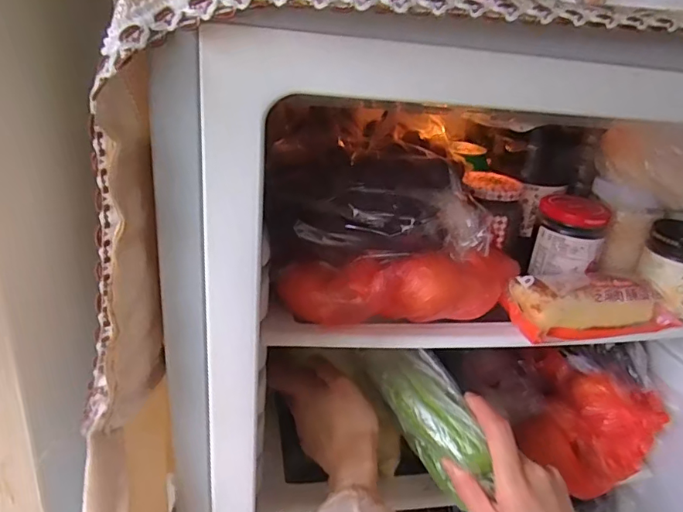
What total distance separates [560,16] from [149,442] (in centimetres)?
28.4

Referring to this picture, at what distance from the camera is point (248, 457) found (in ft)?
1.01

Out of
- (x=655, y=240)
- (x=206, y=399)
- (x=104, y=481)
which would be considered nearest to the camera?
(x=104, y=481)

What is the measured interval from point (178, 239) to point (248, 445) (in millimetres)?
134

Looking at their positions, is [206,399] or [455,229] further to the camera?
[455,229]

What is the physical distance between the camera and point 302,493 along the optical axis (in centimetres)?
51.3

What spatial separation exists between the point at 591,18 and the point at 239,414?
259mm

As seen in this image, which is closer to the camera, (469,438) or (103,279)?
(103,279)

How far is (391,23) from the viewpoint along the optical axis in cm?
19.6

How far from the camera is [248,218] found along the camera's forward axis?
243 millimetres

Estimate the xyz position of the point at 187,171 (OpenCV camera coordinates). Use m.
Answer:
(-0.067, -0.037, 0.228)

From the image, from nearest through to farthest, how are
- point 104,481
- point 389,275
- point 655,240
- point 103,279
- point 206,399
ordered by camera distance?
point 103,279, point 104,481, point 206,399, point 389,275, point 655,240

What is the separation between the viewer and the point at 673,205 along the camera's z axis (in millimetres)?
472

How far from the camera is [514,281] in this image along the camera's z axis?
440 millimetres

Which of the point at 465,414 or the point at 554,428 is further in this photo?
the point at 554,428

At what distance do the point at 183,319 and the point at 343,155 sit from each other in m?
0.20

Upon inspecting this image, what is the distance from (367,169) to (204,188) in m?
0.18

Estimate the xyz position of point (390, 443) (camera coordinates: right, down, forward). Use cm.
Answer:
(4.9, 18.8, 51.9)

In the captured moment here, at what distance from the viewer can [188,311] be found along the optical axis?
10.11 inches

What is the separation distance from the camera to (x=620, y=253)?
0.51m

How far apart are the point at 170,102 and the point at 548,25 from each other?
156 millimetres

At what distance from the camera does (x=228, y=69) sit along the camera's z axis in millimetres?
214

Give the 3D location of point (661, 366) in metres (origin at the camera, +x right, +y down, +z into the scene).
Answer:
(0.340, 0.118, 0.538)
